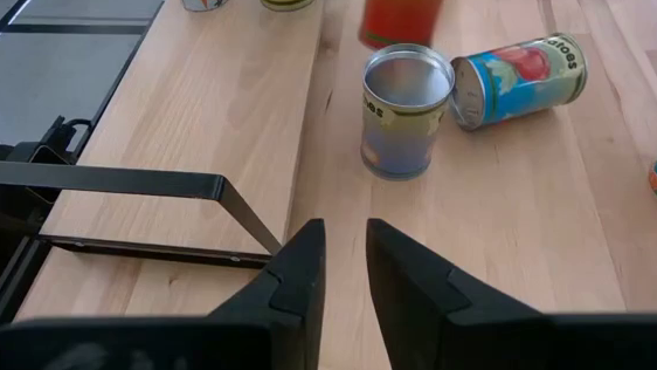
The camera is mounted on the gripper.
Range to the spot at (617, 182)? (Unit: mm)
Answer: 338 mm.
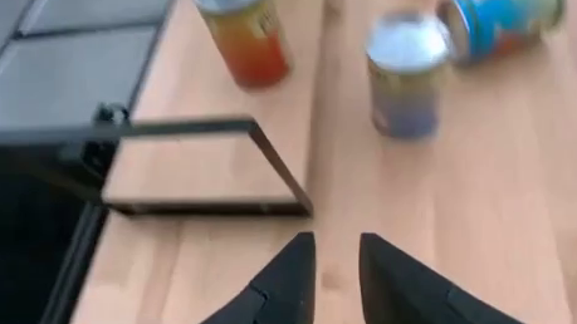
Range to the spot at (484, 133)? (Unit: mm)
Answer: 383 mm.
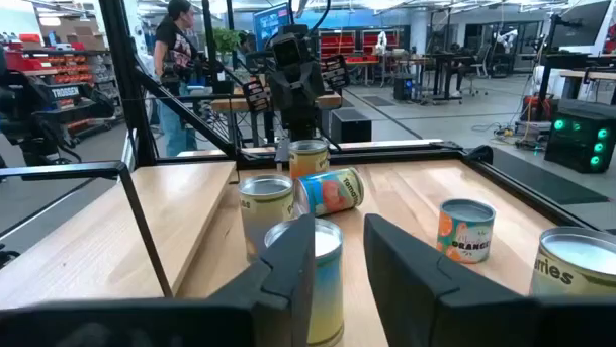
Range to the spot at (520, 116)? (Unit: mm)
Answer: 3399 mm.
